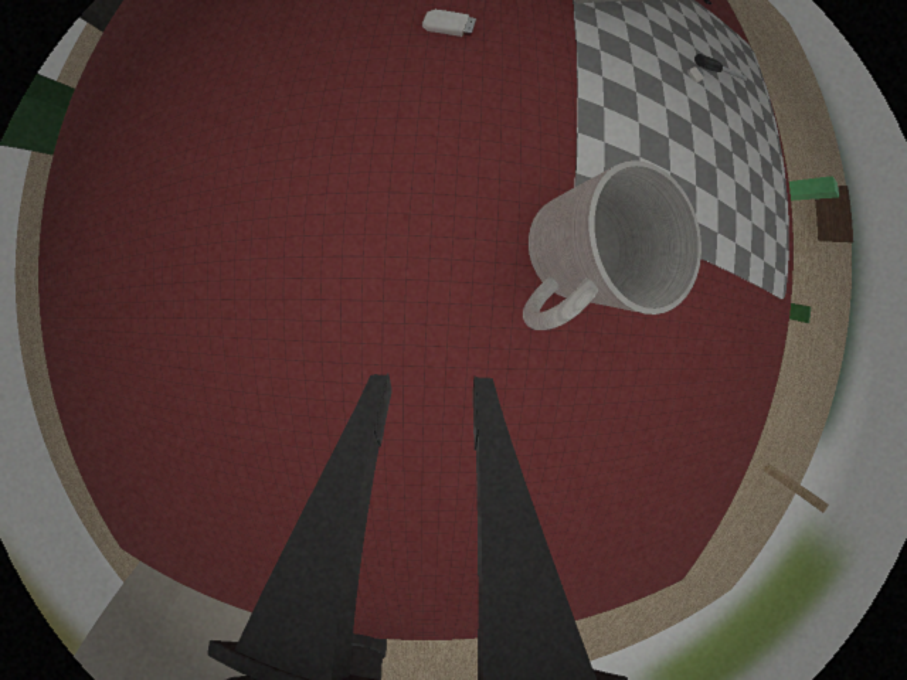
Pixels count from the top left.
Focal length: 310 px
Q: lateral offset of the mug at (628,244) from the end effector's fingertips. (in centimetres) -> Right: 14.1 cm
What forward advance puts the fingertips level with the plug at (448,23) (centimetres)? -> About 20.3 cm
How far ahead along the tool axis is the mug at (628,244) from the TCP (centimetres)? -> About 11.7 cm
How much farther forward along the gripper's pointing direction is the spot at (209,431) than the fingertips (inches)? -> About 0.9 in
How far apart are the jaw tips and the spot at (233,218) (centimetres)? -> About 21.2 cm
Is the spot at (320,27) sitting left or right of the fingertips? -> Left
